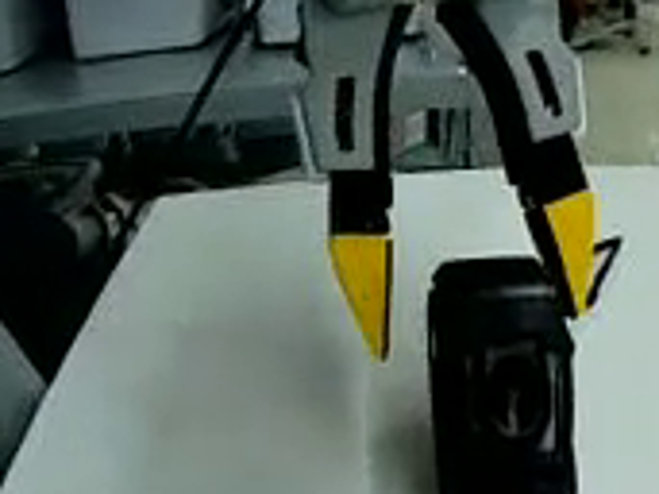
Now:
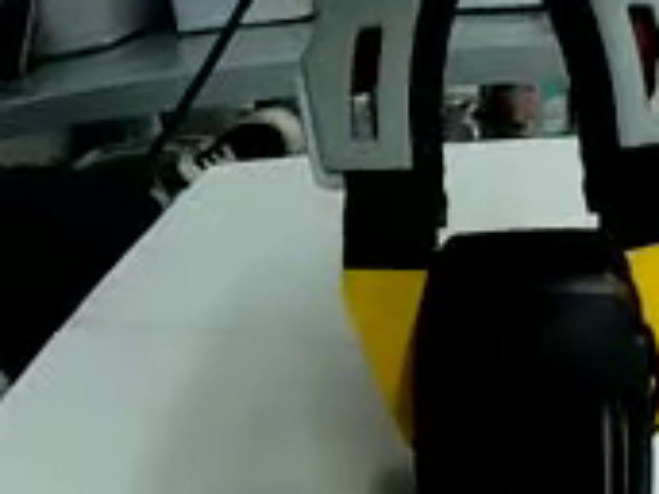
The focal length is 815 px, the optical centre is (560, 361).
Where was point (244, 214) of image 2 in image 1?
[203, 236]
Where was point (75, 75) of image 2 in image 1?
out of view
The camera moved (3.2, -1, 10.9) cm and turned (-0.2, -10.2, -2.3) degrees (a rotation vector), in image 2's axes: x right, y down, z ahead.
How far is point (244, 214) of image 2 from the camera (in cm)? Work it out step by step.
Match in image 1: (203, 236)
Lens distortion: too large to triangulate
Depth ≈ 40.1 cm
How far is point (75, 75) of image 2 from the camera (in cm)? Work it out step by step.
Match in image 1: out of view, so can't triangulate
Depth ≈ 97.4 cm
